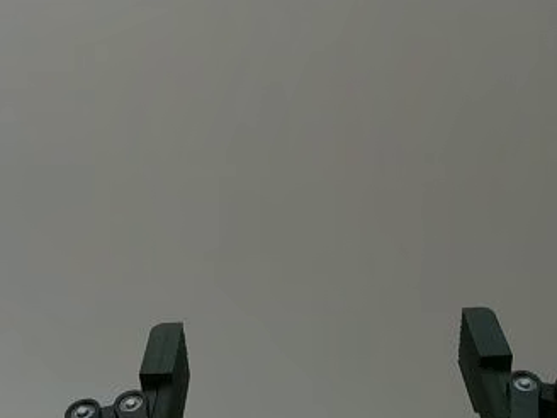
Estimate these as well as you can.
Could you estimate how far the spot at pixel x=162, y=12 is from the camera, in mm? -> Somewhere near 364 millimetres.
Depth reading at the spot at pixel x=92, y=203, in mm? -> Roughly 416 millimetres from the viewpoint.
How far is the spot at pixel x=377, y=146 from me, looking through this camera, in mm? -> I'd say 335 millimetres.
